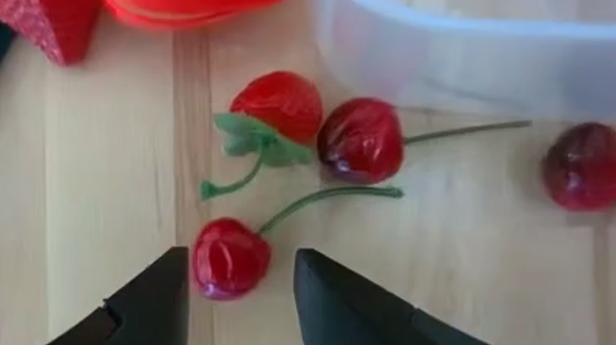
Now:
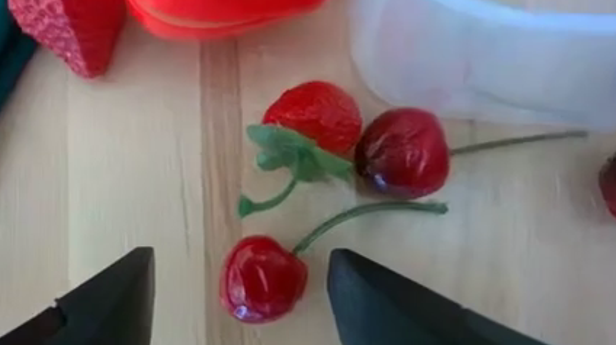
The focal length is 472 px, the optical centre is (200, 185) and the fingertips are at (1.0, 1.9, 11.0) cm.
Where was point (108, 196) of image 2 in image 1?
[84, 180]
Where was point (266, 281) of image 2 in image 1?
[231, 261]
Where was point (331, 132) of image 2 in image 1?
[293, 121]
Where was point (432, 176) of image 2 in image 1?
[386, 163]
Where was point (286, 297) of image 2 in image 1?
[250, 275]
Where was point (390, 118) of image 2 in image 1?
[348, 107]
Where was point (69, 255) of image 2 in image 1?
[46, 238]
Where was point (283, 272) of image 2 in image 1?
[248, 252]
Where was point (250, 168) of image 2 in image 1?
[218, 153]
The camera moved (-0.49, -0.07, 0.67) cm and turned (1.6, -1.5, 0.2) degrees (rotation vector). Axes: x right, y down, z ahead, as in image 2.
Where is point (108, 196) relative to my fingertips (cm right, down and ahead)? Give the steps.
Same point in image 1: (84, 180)
Lens distortion: small
With the camera's turn undone = (84, 180) rotated by (-1.6, 1.5, -0.2) degrees = (97, 194)
Shift in x = 97 - 108 = -11 px
Pixels from centre = 97 - 200 = -103 px
Depth = (focal length × move right - pixels from centre × move ahead) / shift = (472 × (-0.49) - (-103) × 0.67) / (-11) = (-231.28 - (-69.01)) / (-11) = -162.27 / (-11) = 14.8 cm
Right of the camera = (x - centre x) × depth / focal length = (108 - 200) × 14.8 / 472 = -2.9 cm
Down from the camera = (y - centre y) × depth / focal length = (196 - 185) × 14.8 / 472 = 0.3 cm
From the fingertips = (right, down, depth) - fingertips = (-2.9, 0.3, 14.8) - (1.0, 1.9, 11.0) = (-3.9, -1.6, 3.8) cm
Would closing now pinch that exact spot? no
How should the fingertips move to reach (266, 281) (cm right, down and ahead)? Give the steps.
Same point in image 1: (231, 261)
Lens distortion: small
With the camera's turn undone = (231, 261) rotated by (-1.6, 1.5, -0.2) degrees = (244, 275)
Shift in x = 244 - 266 = -22 px
Pixels from centre = 244 - 200 = 44 px
Depth = (focal length × move right - pixels from centre × move ahead) / shift = (472 × (-0.49) - 44 × 0.67) / (-22) = (-231.28 - 29.48) / (-22) = -260.76 / (-22) = 11.9 cm
Right of the camera = (x - centre x) × depth / focal length = (266 - 200) × 11.9 / 472 = 1.7 cm
Down from the camera = (y - centre y) × depth / focal length = (281 - 185) × 11.9 / 472 = 2.4 cm
From the fingertips = (right, down, depth) - fingertips = (1.7, 2.4, 11.9) - (1.0, 1.9, 11.0) = (0.7, 0.5, 0.9) cm
Would closing now pinch that exact spot? maybe
